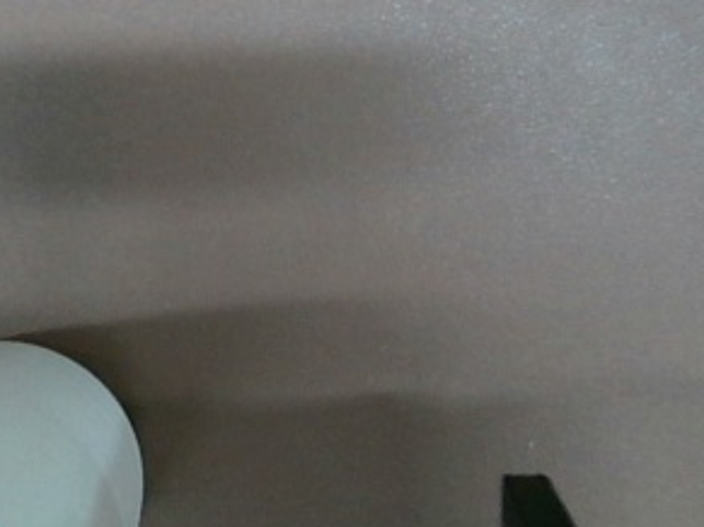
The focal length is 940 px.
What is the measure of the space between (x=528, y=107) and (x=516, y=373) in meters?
0.053

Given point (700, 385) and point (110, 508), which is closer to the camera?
point (110, 508)

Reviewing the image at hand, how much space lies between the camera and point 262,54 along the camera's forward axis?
0.595ft

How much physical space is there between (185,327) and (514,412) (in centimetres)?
6.8

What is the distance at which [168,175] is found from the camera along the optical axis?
185 mm

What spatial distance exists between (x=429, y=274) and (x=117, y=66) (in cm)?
7.5

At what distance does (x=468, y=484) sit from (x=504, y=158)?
67 millimetres

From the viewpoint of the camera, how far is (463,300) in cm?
19.1

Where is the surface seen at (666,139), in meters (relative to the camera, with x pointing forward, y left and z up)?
(0.185, -0.062, 0.025)

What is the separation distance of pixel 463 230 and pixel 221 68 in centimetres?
5.8

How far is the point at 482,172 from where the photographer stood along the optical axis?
0.611ft

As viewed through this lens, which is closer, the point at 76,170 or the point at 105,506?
the point at 105,506

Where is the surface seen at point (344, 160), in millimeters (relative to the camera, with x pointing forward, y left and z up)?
(185, 2, 21)

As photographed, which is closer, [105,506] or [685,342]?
[105,506]

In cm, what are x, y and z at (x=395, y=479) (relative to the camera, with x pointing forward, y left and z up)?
(19.7, -0.9, -4.4)

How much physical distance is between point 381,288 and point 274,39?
5.4 cm

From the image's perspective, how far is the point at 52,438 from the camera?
0.494ft

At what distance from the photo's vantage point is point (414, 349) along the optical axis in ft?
0.631

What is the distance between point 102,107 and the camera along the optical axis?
0.183 metres

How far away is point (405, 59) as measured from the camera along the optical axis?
18.2 centimetres

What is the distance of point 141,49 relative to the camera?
0.181 metres
